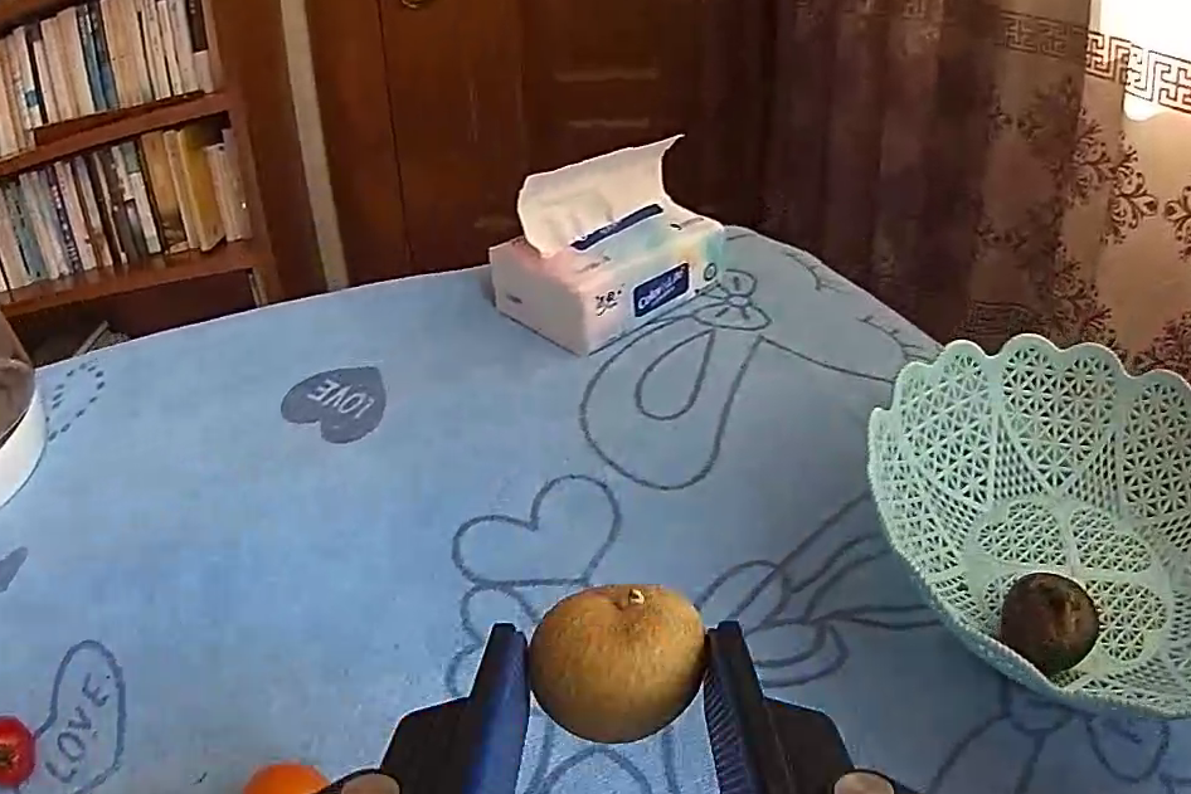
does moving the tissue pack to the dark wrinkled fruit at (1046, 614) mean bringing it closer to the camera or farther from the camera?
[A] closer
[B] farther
[A] closer
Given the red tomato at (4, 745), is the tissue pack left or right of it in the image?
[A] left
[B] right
[B] right
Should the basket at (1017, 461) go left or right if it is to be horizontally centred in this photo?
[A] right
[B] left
[B] left
